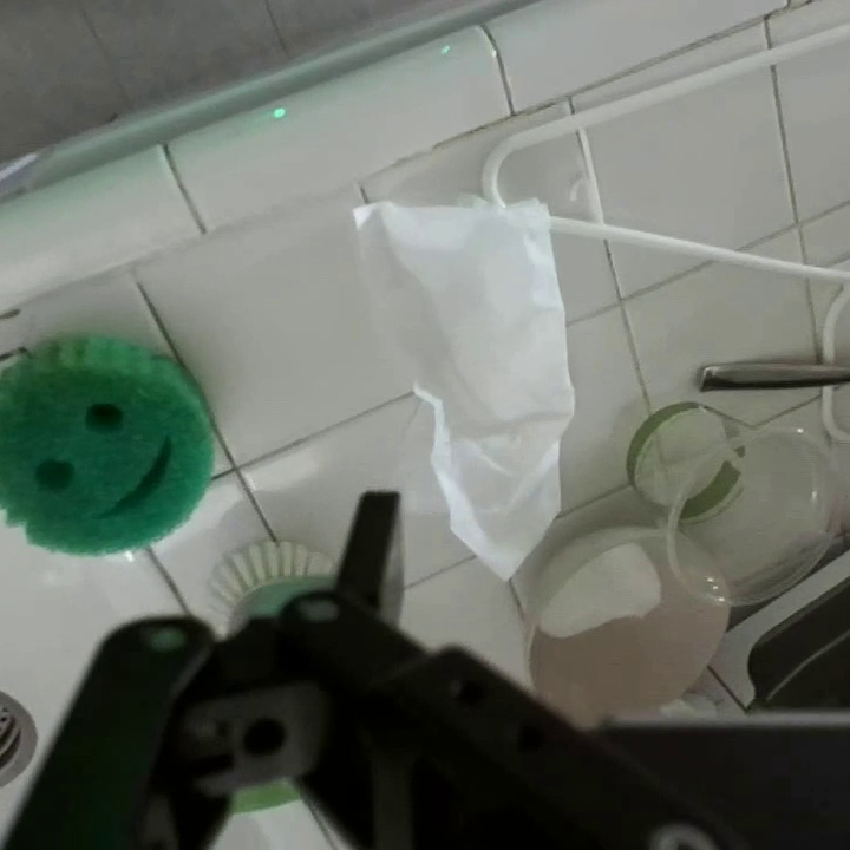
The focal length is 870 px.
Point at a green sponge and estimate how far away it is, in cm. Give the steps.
Pixel: (89, 432)
Edge pixels: (92, 337), (92, 554)
Size in pixels = 554 - 337 = 217 px
Real size: about 9.8 cm
Distance from the camera = focal length * real size / size in pixels = 870 * 9.8 / 217 = 39.3 cm
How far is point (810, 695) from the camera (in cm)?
50.0
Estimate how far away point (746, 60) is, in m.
0.43
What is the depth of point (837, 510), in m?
0.57
